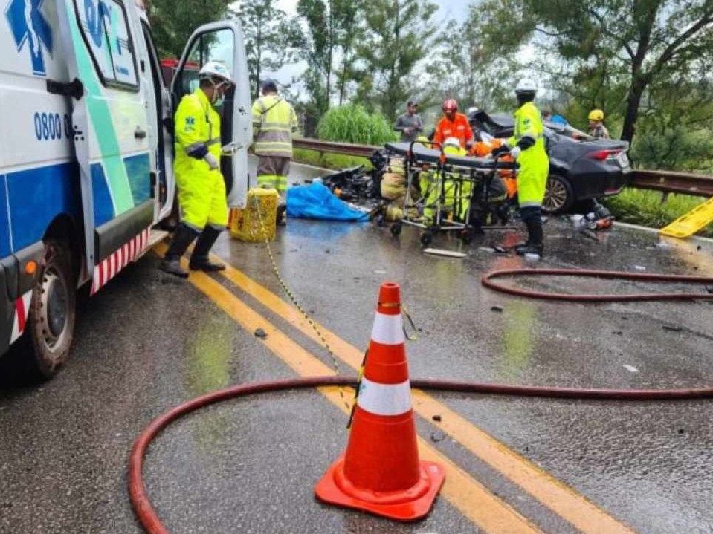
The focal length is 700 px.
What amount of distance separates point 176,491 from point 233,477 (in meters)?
0.23

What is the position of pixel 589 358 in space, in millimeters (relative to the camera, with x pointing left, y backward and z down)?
(-1452, -4424, 572)

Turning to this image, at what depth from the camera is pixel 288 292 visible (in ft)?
18.1

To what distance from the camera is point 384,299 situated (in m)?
2.64

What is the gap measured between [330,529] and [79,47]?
2.64 metres

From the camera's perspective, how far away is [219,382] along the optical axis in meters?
3.65

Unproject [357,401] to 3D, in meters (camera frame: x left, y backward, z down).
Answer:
(-0.01, -2.68, 0.52)

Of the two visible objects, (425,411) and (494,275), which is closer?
(425,411)

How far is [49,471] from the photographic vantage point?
267 cm

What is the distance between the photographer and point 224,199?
5.93 m

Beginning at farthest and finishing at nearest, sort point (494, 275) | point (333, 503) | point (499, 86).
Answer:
point (499, 86) > point (494, 275) > point (333, 503)

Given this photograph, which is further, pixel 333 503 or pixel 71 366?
pixel 71 366

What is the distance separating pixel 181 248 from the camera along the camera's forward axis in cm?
586

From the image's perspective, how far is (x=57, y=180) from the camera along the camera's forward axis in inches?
132

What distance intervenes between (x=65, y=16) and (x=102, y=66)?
24.7 inches

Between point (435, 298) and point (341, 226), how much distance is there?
3.81 metres

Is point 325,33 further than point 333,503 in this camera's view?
Yes

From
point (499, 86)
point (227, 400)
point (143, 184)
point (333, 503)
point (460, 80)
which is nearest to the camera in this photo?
point (333, 503)

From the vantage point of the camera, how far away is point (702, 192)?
1032cm

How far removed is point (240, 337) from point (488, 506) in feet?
7.25

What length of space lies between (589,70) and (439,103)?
15.2m

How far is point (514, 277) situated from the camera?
6730mm

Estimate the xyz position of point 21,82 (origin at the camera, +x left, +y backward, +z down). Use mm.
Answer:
(1431, -2914, -790)
